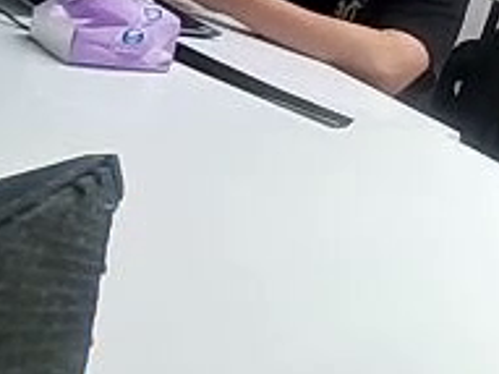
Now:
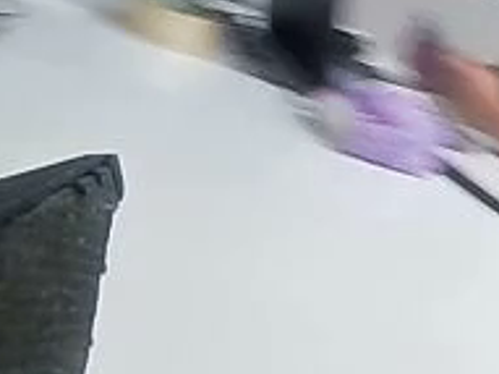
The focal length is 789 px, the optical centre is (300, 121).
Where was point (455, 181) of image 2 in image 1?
[201, 69]
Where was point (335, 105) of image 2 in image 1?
[56, 17]
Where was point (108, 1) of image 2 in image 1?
out of view
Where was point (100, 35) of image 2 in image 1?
out of view
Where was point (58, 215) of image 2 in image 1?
on the gripper
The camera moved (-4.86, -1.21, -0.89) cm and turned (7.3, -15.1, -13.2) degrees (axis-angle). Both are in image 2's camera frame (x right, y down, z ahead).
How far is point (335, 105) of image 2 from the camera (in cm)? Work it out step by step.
In image 1: (56, 17)
Lens distortion: small
With the camera's turn undone = (56, 17) rotated by (-7.3, 15.1, 13.2) degrees = (288, 93)
Disparity in x = 288 - 335 = -47 px
Pixels from centre = 288 - 300 = -12 px
Depth = (focal length × move right - pixels from centre × move ahead) / disparity = (789 × (-4.86) - (-12) × (-0.89)) / (-47) = (-3834.54 - 10.68) / (-47) = -3845.22 / (-47) = 81.8 cm
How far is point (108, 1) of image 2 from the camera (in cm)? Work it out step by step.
In image 1: out of view, so can't triangulate
Depth by eye ≈ 97.1 cm
